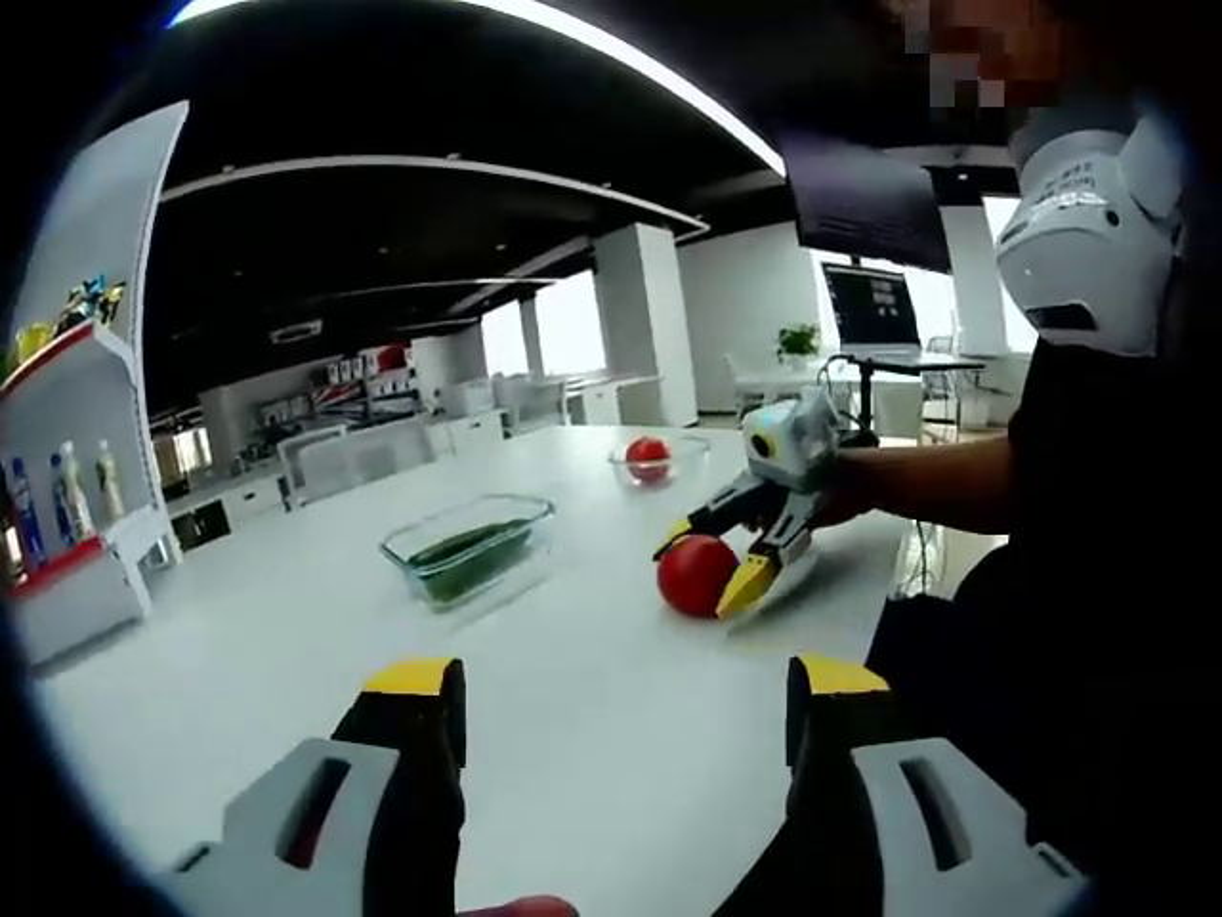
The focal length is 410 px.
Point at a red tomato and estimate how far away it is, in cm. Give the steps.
Location: (697, 568)
Opposite edges: (677, 611), (710, 537)
Apparent size = √((710 − 677)² + (611 − 537)²) = 81 px
Actual size ≈ 6.6 cm
Distance from the camera = focal length × actual size ÷ apparent size = 410 × 6.6 ÷ 81 = 33.4 cm
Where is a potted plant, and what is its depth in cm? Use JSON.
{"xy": [795, 339], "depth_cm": 272.2}
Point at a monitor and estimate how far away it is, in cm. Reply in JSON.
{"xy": [871, 304], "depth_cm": 86.5}
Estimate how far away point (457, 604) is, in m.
0.371
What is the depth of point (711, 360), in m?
5.054
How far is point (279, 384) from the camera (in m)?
4.252
